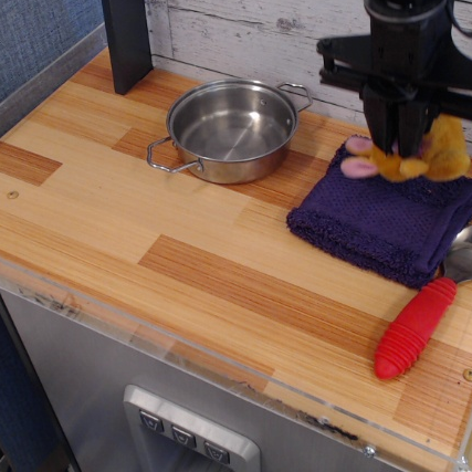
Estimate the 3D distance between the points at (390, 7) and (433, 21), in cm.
2.9
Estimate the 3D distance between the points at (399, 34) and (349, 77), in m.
0.057
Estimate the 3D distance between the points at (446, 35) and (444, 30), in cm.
0.6
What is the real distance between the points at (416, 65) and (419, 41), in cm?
1.7
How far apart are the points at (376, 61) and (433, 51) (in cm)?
3.0
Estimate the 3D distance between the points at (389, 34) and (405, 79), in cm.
2.8
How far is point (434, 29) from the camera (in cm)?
34.5
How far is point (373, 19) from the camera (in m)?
0.339
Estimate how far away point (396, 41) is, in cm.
34.3
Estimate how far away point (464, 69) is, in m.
0.354
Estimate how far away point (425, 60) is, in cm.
34.7
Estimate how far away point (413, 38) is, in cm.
33.5
